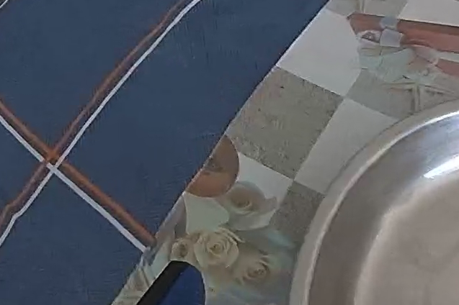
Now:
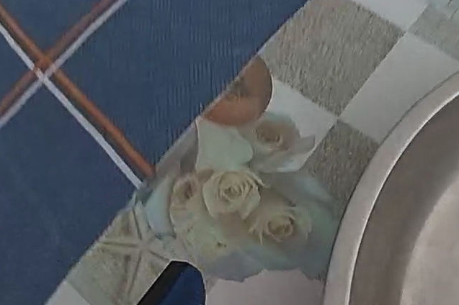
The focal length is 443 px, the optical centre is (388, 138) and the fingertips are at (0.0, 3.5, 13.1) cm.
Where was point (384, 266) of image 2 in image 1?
[336, 294]
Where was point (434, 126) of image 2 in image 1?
[366, 178]
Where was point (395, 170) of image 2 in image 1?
[332, 220]
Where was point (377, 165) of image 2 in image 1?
[317, 218]
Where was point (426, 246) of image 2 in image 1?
[370, 274]
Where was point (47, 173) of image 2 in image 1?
[69, 247]
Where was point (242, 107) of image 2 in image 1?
[217, 180]
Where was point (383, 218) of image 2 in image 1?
[328, 257]
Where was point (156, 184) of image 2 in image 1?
[157, 248]
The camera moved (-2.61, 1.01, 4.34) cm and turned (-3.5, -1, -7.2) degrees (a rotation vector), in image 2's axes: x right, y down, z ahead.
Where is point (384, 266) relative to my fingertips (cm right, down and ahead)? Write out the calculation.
Same point in image 1: (336, 294)
Lens distortion: too large to triangulate
Depth ≈ 15.1 cm
Right of the camera ≈ -0.2 cm
Down from the camera ≈ 4.5 cm
From the fingertips = (right, down, depth) − fingertips = (-0.2, 4.5, 15.1) − (0.0, 3.5, 13.1) = (-0.2, 1.0, 2.0) cm
Is that point where the fingertips would close? no
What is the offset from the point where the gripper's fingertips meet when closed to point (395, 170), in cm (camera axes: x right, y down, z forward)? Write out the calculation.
Same point in image 1: (332, 220)
Lens distortion: small
Without the rotation = (332, 220) rotated by (3.5, 1, 7.2) degrees = (332, 185)
Shift in x = 332 − 395 = -63 px
Pixels from centre = 332 − 388 = -56 px
Depth = (focal length × move right − pixels from centre × move ahead) / shift = (443 × (-2.61) − (-56) × 4.34) / (-63) = (-1156.23 − (-243.04)) / (-63) = -913.19 / (-63) = 14.5 cm
Right of the camera = (x − centre x) × depth / focal length = (395 − 388) × 14.5 / 443 = 0.2 cm
Down from the camera = (y − centre y) × depth / focal length = (170 − 138) × 14.5 / 443 = 1.0 cm
From the fingertips = (right, down, depth) − fingertips = (0.2, 1.0, 14.5) − (0.0, 3.5, 13.1) = (0.2, -2.5, 1.4) cm
Is that point where the fingertips would close? no
